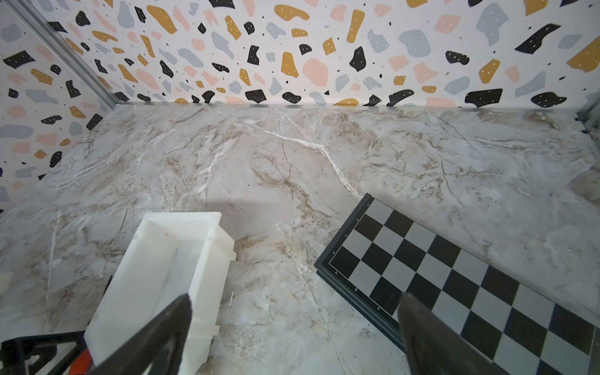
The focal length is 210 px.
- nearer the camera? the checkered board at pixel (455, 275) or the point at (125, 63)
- The nearer one is the checkered board at pixel (455, 275).
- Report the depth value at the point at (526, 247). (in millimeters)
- It's 264 millimeters away.
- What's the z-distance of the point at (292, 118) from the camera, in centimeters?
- I'd estimate 48.1 centimeters.
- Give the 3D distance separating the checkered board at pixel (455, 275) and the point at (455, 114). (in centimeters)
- Somewhere around 30.5 centimeters.
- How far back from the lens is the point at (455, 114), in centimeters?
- 39.9 centimeters or so.
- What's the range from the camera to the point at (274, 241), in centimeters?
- That's 33.0 centimeters.
